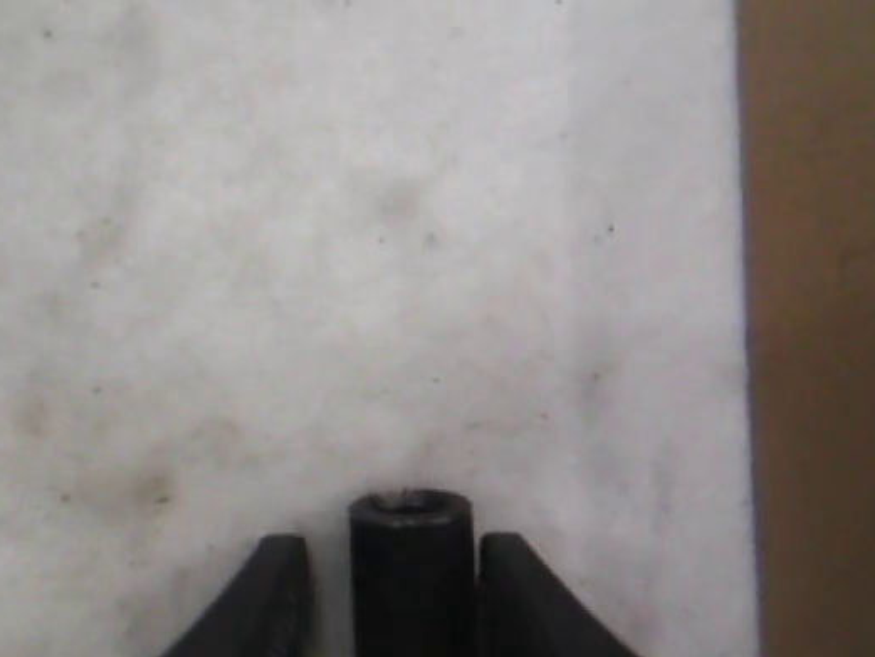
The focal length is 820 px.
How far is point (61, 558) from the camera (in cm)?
11.6
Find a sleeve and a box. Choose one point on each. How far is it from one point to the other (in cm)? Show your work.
Sleeve: at (413, 622), depth: about 10.8 cm
Box: at (838, 336), depth: about 11.1 cm
Offset across the image: about 6.8 cm
Depth offset = 11.1 - 10.8 = 0.3 cm
Total distance = sqrt(offset across the image^2 + depth offset^2) = sqrt(6.8^2 + 0.3^2) = 6.8 cm
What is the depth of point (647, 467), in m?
0.133
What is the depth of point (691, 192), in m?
0.131
